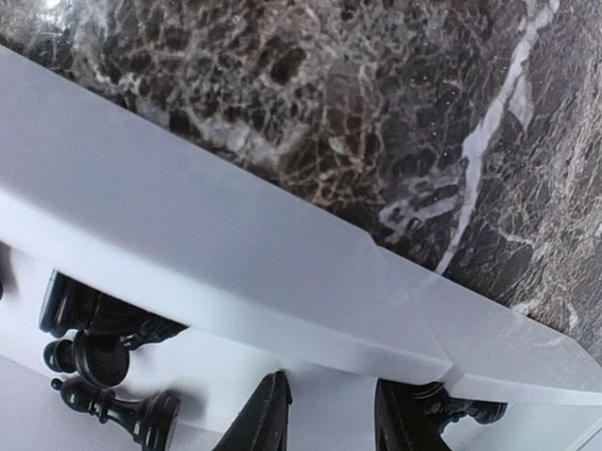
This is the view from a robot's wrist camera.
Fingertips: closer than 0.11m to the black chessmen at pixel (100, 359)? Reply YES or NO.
YES
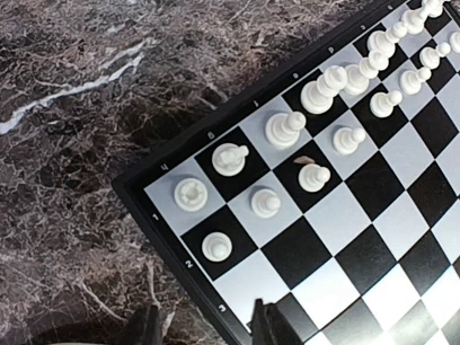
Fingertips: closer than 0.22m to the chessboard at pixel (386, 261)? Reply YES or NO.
YES
